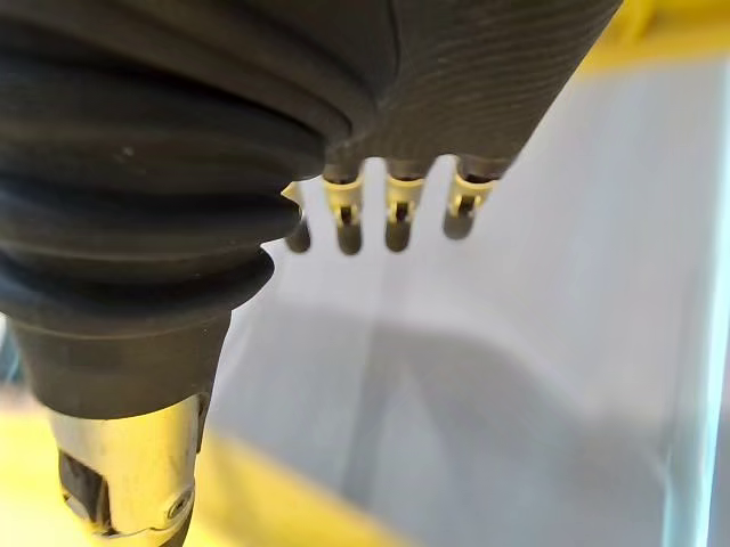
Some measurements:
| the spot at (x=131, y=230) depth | 5.0 cm |
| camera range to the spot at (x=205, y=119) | 4.6 cm |
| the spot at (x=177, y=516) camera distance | 11.9 cm |
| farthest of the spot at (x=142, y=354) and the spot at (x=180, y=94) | The spot at (x=142, y=354) |
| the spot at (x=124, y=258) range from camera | 5.3 cm |
